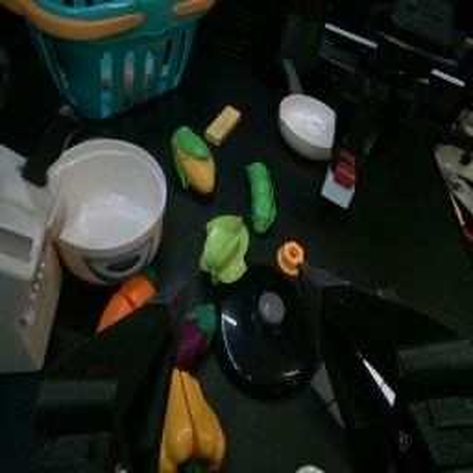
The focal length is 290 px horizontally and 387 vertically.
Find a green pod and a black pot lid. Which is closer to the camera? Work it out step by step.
Green pod: at (263, 209), depth ≈ 35.7 cm
Black pot lid: at (266, 339), depth ≈ 28.1 cm
Depths: 28.1 < 35.7
Answer: black pot lid
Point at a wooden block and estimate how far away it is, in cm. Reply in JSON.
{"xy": [228, 121], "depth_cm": 45.6}
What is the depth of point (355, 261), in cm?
38.1
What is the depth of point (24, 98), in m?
0.399
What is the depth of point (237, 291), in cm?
30.1
